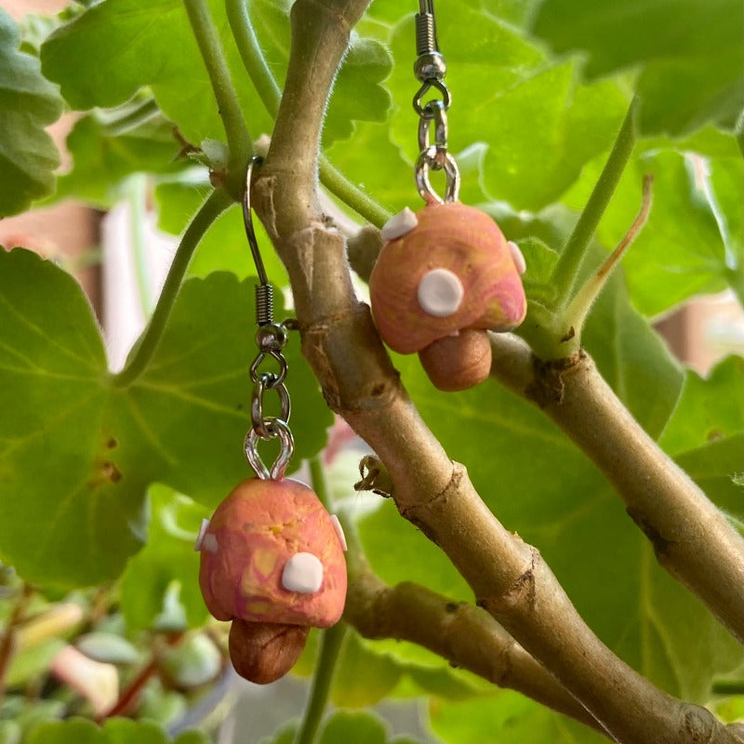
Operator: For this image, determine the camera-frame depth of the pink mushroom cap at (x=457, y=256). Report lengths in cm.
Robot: 12.0 centimeters.
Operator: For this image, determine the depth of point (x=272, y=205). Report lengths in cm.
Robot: 12.7 centimeters.
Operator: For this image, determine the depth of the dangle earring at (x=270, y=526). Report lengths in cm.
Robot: 12.7 centimeters.
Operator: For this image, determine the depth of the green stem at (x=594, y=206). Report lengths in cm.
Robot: 14.6 centimeters.
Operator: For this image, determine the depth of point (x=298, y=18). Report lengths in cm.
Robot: 12.9 centimeters.
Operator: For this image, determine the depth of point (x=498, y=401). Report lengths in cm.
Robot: 17.8 centimeters.
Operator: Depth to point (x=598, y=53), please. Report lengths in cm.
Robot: 10.1 centimeters.
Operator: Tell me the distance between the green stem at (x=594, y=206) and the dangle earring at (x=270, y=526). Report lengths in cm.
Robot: 5.4 centimeters.
